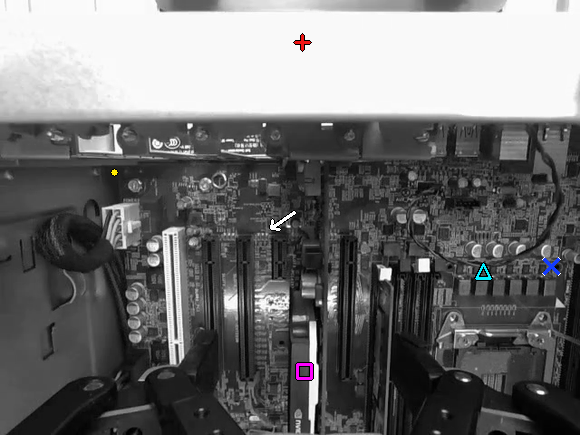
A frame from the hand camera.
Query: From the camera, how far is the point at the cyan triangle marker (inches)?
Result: 8.5in
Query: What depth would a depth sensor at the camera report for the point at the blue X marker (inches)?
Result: 8.5in
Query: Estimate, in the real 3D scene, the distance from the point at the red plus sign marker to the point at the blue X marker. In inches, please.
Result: 9.1in
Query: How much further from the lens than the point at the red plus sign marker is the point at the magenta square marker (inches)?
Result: 3.8in
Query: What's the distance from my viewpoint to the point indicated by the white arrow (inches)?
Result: 8.4in
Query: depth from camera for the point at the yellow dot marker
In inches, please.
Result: 8.2in
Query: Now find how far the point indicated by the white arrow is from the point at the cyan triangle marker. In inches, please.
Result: 5.2in
